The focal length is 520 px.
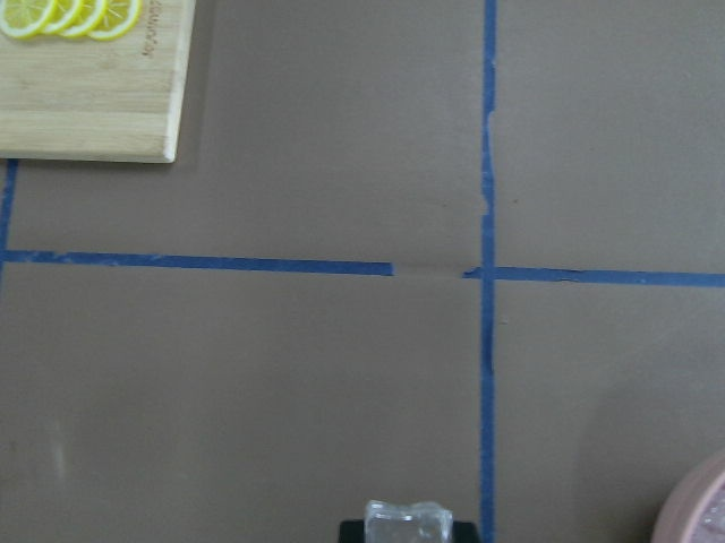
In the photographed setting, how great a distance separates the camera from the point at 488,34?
43.4cm

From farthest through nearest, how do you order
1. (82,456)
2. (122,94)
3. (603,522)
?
1. (122,94)
2. (82,456)
3. (603,522)

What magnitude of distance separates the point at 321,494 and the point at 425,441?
0.279 ft

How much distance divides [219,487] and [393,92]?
336mm

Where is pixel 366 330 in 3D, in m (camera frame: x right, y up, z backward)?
(0.002, -0.047, -0.399)

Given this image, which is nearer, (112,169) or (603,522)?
(603,522)

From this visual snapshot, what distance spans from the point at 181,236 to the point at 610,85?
1.195 ft

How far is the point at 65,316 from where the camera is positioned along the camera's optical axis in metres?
0.416

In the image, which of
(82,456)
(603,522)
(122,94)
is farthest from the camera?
(122,94)

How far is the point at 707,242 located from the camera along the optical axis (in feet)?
1.291

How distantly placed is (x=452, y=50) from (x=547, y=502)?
0.357m

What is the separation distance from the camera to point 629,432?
37.4cm

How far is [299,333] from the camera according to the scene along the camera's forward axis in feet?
1.318

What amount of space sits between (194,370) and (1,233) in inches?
7.97

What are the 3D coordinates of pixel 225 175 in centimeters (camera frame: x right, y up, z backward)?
(-11.2, 7.7, -42.7)

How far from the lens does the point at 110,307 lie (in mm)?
414

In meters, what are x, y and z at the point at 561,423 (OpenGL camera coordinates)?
(0.143, -0.111, -0.379)

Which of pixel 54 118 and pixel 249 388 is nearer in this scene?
pixel 249 388

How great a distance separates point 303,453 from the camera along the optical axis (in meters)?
0.387

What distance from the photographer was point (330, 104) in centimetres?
43.2

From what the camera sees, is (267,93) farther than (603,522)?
Yes

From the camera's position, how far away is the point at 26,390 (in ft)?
1.336

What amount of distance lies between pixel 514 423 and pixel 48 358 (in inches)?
14.23
